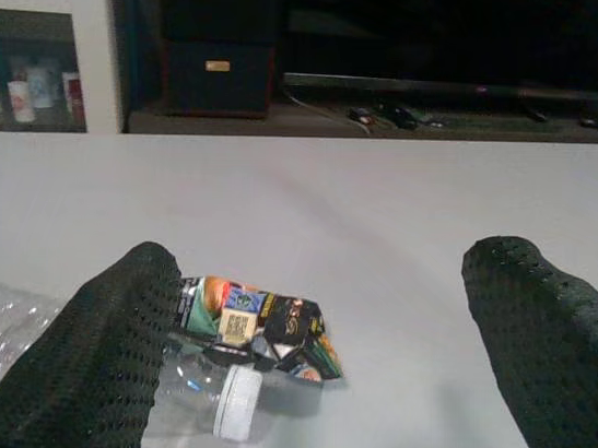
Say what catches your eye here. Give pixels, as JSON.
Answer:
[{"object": "crushed clear plastic bottle", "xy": [190, 387]}]

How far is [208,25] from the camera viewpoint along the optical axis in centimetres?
83.0

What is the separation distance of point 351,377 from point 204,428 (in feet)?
0.26

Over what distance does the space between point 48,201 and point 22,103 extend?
65.6 centimetres

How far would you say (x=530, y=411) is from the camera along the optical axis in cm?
7.6

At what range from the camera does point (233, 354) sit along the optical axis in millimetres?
207

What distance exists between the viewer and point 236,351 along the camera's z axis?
0.682ft

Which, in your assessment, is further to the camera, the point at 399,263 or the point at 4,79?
the point at 4,79

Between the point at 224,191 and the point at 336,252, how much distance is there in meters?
0.12

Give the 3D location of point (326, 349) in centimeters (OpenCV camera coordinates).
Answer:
(1.3, 6.0, 21.3)

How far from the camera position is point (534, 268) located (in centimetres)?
8.0

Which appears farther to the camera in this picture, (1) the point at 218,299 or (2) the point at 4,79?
(2) the point at 4,79

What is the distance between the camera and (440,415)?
216 mm

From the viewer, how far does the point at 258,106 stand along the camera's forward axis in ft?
2.98

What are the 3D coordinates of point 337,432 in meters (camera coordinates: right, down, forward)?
(0.018, 0.096, 0.204)

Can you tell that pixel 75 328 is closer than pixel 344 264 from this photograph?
Yes

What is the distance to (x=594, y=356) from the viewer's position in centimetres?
6.1
